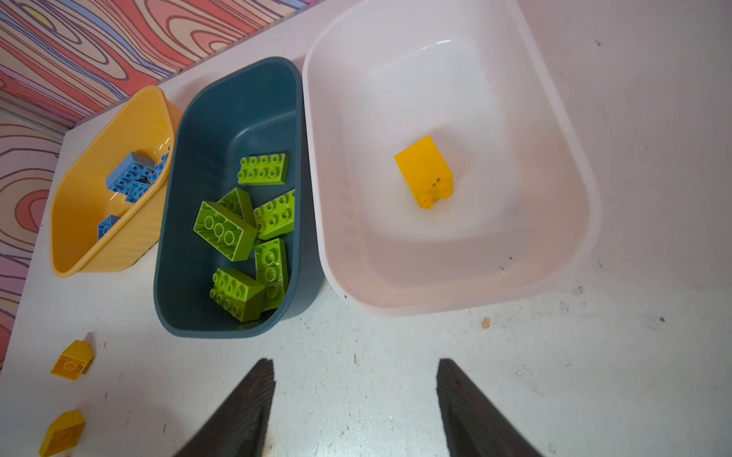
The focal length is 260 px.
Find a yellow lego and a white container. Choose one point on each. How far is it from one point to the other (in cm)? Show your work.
Yellow lego: pixel (423, 165), depth ≈ 20.2 cm
White container: pixel (415, 69), depth ≈ 25.7 cm
Offset in the image plane ≈ 10.4 cm
Depth offset = 25.7 - 20.2 = 5.5 cm
Straight-line distance = √(offset in the image plane² + depth offset²) = √(10.4² + 5.5²) = 11.8 cm
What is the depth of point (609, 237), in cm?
17.6
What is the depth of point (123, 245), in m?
0.326
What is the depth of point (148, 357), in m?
0.323
